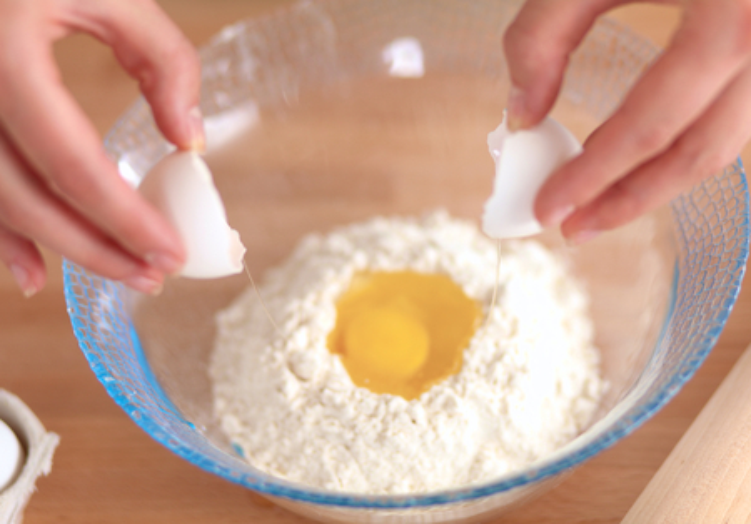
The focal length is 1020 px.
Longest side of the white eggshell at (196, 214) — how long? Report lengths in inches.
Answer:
approximately 1.9in
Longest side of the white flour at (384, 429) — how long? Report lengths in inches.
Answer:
approximately 6.4in
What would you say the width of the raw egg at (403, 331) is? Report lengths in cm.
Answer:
approximately 6.9cm
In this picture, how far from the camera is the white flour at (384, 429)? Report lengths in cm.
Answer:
approximately 40.9cm
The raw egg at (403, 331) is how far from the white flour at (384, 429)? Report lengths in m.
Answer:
approximately 0.057m
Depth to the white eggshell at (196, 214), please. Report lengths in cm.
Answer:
approximately 36.3cm
